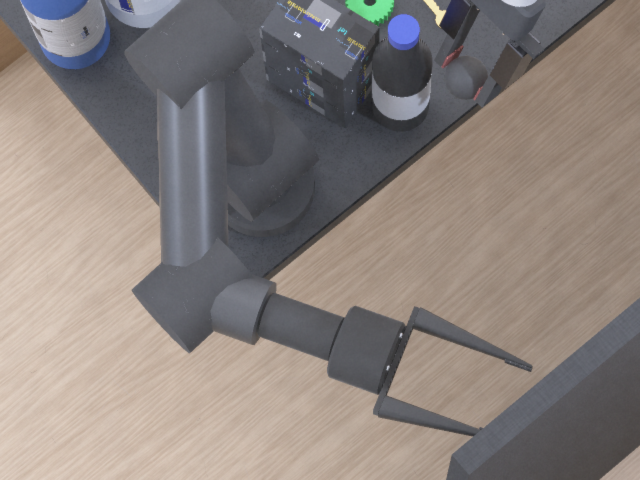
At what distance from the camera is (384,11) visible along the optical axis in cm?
230.6

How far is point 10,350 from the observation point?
10.428 feet

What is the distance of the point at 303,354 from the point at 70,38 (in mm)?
1040

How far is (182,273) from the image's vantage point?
2.036 meters

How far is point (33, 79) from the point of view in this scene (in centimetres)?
328.2

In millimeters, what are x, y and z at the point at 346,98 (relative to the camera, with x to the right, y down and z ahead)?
(27, -143, 2204)

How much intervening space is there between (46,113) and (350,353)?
135.9 centimetres

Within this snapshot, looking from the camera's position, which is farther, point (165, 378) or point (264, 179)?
point (165, 378)

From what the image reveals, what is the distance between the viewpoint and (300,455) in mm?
3130

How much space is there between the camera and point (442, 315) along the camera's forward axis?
3176 mm

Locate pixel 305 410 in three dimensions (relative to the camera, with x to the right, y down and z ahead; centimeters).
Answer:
(-2.1, 24.6, 314.6)

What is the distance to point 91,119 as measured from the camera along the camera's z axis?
7.544 ft

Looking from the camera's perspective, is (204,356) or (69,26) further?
(204,356)

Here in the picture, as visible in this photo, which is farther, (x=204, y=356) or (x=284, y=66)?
(x=204, y=356)

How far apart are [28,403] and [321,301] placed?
0.451m

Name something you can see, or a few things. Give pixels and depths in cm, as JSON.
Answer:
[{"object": "ball", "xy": [465, 77], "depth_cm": 210.0}]

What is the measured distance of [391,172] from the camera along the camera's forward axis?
2.277 metres

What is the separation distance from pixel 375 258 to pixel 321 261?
79 mm
